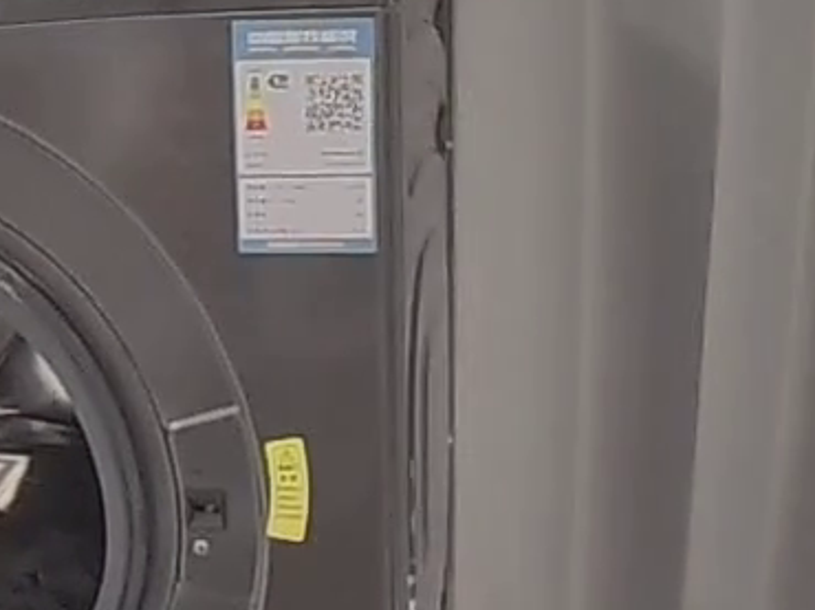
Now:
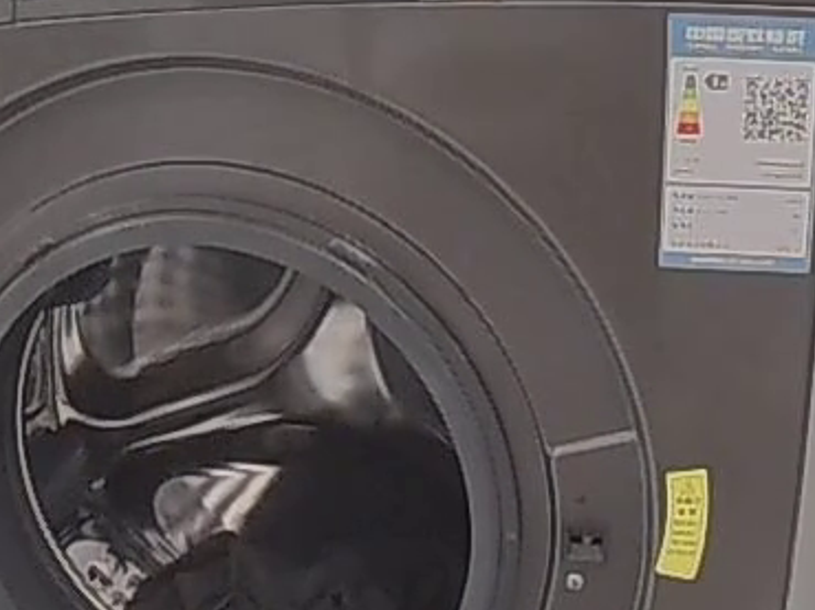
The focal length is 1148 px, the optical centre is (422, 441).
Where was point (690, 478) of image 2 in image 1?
[287, 447]
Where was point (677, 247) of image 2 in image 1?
[255, 234]
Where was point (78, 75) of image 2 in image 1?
out of view
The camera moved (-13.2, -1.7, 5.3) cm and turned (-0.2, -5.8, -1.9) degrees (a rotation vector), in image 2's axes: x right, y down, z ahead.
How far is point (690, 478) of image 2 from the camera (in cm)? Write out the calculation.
Match in image 1: (287, 447)
Lens distortion: small
Without the rotation = (287, 447) rotated by (0.2, 5.8, 1.9) degrees = (404, 440)
Parallax in x = 404 - 690 = -286 px
Pixels from centre = 404 - 422 = -18 px
Depth = (focal length * move right - pixels from centre * move ahead) / parallax = (1148 * (-13.2) - (-18) * 5.3) / (-286) = (-15153.6 - (-95.4)) / (-286) = -15058.2 / (-286) = 52.7 cm
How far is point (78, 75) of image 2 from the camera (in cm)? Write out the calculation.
Match in image 1: out of view, so can't triangulate
Depth by eye: about 51.7 cm
